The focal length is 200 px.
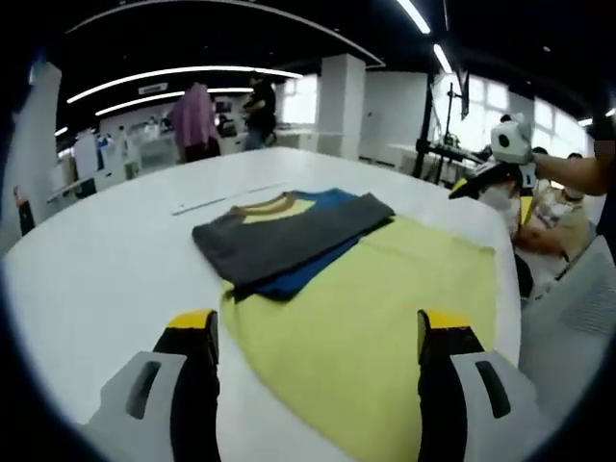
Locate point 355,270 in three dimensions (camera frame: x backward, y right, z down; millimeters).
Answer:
(-236, 46, 53)

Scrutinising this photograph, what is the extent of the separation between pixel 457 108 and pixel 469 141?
0.750 meters

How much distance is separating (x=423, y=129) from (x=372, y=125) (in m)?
4.500

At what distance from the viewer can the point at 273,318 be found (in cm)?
17.1

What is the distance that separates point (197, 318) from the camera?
0.274 ft

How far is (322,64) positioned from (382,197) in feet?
16.239

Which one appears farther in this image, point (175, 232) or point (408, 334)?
point (175, 232)

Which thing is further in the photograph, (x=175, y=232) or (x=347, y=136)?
(x=347, y=136)

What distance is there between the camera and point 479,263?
24.9cm

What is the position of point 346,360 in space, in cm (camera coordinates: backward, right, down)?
(-13.7, 2.3, 10.7)

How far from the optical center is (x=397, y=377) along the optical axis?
0.393ft

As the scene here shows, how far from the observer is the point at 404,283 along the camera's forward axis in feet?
0.716

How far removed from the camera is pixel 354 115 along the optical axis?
414.6 cm

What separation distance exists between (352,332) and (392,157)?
513.2 cm

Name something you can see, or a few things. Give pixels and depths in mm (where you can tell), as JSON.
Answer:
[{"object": "thin pale strip", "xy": [207, 202], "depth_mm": 397}, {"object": "white table", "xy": [106, 250]}, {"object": "seated person", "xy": [553, 217]}]

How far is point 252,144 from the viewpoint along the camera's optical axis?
6.838 feet

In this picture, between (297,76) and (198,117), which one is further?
(297,76)

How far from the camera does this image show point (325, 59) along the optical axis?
360.7 cm
